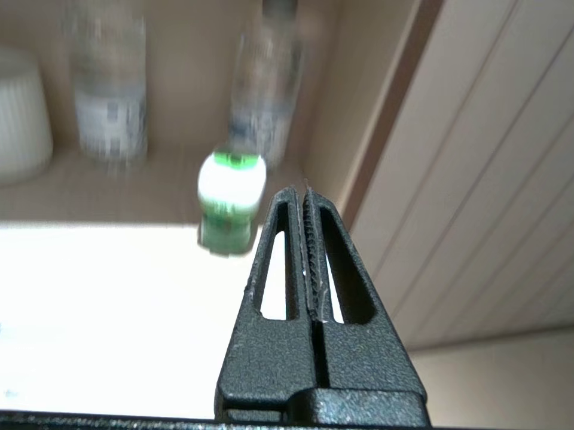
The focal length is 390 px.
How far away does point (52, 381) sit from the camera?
0.249 m

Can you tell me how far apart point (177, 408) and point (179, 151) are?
28.1 cm

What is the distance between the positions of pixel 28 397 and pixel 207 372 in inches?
4.53

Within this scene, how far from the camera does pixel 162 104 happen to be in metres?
0.401

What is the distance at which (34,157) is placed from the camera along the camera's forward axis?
0.365 metres

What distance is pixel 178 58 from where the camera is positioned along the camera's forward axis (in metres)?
0.379

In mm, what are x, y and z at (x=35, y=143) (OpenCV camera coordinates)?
(-245, -70, 361)

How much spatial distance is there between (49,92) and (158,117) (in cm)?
10.5

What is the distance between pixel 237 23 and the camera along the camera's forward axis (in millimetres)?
377

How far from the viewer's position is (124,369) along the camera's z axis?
266 millimetres

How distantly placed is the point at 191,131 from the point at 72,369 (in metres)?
0.264

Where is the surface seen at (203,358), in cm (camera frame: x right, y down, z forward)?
(-6.3, 10.7, 28.5)

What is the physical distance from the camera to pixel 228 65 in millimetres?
396

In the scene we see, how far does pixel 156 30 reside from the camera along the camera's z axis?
362 millimetres

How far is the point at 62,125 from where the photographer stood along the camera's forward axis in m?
0.390

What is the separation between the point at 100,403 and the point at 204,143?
0.934ft

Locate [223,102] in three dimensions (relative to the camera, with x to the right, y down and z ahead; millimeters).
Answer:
(-69, -122, 414)
